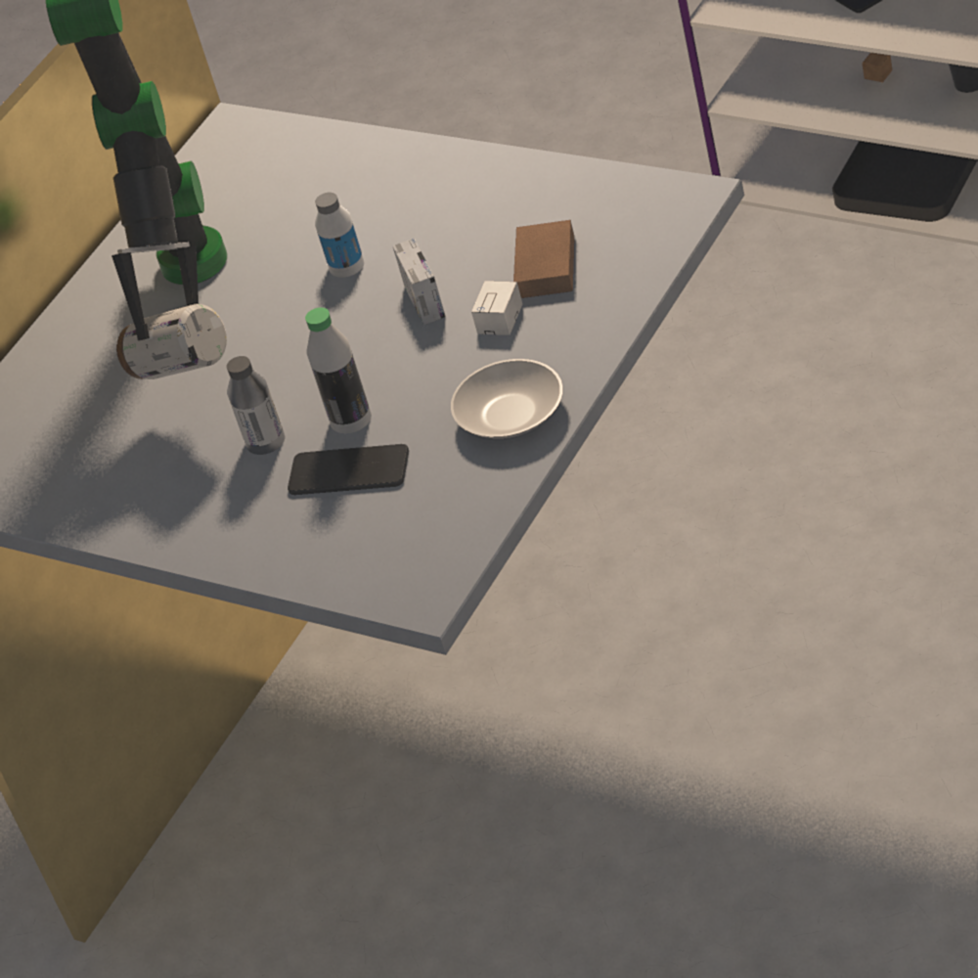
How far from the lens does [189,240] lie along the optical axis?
386.2cm

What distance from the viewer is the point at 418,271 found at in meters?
3.70

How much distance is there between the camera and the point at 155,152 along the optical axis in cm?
359.8

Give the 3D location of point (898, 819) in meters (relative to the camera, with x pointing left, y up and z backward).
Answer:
(-0.586, -0.473, -4.153)

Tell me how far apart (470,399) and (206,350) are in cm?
33.0

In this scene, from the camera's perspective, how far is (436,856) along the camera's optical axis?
4.28 m

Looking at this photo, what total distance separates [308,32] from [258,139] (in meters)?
1.89

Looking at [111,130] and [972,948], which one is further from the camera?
[972,948]

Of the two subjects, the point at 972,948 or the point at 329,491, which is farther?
the point at 972,948

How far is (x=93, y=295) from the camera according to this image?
3.92m

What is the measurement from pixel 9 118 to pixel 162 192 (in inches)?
12.86

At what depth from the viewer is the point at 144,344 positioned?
11.759ft

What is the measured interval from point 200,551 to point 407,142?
2.613 feet

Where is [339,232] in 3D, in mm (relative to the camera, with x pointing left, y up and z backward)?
(195, 335, -3784)

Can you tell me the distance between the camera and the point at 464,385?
3.58 meters

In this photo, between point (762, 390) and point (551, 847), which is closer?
point (551, 847)

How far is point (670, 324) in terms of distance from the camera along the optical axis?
5045 mm
